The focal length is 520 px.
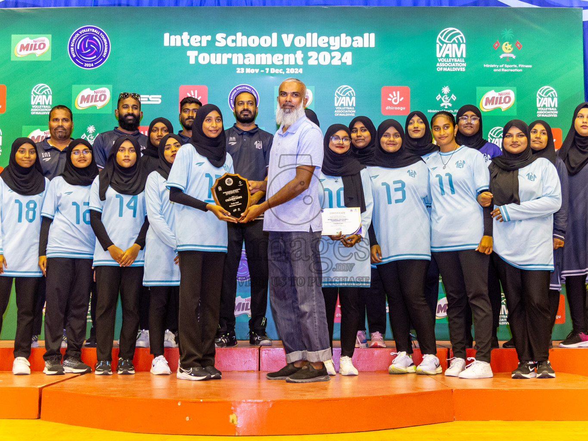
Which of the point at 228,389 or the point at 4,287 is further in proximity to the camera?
the point at 4,287

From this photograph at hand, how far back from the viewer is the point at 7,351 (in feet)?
13.7

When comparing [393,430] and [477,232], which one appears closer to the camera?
[393,430]

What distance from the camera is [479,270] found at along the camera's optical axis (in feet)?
11.8

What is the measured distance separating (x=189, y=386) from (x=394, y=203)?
1901mm

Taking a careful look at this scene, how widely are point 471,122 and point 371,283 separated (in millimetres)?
1568

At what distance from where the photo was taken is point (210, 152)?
11.4ft

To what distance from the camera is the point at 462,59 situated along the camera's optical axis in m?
5.46

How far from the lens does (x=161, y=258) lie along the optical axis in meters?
3.69

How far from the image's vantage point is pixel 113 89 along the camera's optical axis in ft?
18.0

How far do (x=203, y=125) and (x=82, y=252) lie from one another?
1.37m

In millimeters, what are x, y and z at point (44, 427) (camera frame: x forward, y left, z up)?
(2890, 1377, -1144)

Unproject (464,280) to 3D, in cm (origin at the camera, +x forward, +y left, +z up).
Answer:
(365, -120, -42)

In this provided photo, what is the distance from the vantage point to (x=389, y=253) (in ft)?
12.3

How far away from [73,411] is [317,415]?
1.38 metres

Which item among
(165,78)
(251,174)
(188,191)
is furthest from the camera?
(165,78)

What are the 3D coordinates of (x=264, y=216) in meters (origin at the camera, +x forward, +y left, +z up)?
(3.27, 0.19, 0.03)

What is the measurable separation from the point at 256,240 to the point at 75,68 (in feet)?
9.62

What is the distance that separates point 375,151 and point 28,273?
109 inches

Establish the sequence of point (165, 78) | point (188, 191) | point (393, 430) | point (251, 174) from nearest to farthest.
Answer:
point (393, 430) → point (188, 191) → point (251, 174) → point (165, 78)

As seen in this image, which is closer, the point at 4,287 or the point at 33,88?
the point at 4,287

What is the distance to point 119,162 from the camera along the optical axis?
3.93 meters

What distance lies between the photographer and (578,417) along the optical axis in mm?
3060
